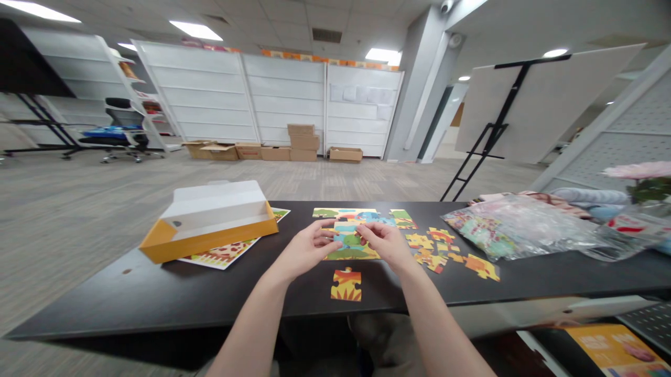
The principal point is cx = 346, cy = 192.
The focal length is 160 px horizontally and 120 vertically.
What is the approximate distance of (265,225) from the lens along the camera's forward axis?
15.34 inches

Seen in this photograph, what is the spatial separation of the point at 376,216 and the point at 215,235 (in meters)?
0.415

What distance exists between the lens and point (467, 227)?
0.448 metres

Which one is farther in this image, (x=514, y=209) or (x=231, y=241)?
(x=514, y=209)

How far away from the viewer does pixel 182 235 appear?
0.393 m

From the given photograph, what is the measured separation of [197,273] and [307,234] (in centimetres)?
24.6

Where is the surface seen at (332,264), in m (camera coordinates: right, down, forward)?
(-0.028, 0.198, 0.335)

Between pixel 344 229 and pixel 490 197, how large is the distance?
1.973 ft

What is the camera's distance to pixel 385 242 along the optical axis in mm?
281

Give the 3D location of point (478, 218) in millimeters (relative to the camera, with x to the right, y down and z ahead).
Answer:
(368, 101, 450)

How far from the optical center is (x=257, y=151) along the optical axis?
2.673m

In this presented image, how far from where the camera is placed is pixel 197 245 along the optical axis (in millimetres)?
337

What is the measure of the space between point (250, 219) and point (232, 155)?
2.788 metres

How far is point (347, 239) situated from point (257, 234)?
0.227m

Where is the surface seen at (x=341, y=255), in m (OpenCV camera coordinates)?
(-0.010, 0.187, 0.358)

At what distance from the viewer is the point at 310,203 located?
163.8 centimetres

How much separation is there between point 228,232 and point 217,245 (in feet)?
0.142

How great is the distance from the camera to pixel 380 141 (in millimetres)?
2964

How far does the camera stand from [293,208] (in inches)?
62.75
